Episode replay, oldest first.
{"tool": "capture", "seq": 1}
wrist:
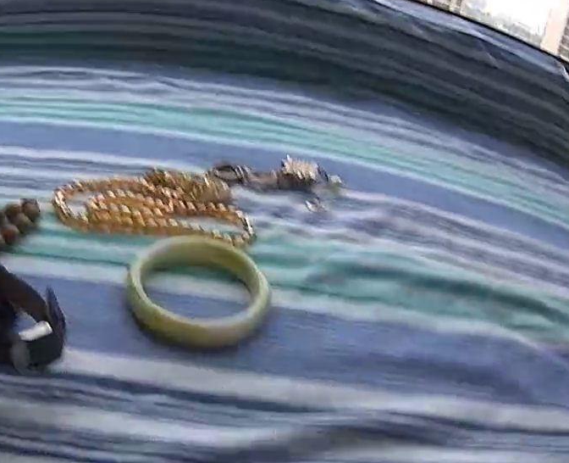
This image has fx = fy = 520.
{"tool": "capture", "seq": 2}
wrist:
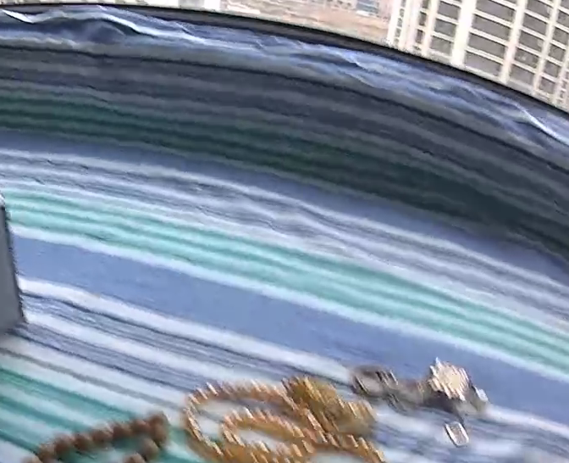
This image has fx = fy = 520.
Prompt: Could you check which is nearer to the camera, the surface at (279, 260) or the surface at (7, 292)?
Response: The surface at (7, 292).

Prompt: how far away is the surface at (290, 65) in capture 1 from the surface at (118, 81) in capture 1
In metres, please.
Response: 0.213 m.

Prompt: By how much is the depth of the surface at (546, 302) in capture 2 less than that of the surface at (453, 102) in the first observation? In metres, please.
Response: 0.186 m.

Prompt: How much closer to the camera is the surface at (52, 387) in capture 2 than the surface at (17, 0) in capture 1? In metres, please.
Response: 0.258 m.

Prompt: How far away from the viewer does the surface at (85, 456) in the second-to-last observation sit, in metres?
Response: 0.174 m.

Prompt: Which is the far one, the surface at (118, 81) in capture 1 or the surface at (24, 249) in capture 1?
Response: The surface at (118, 81) in capture 1.

